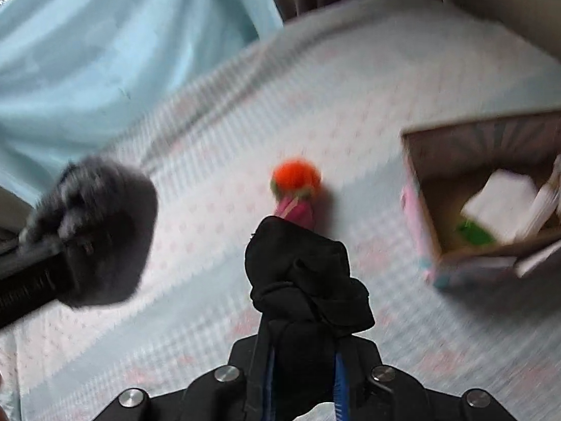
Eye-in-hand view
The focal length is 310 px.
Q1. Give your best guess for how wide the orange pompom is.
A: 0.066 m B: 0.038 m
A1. A

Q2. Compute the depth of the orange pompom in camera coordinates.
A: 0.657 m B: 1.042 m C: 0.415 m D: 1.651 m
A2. C

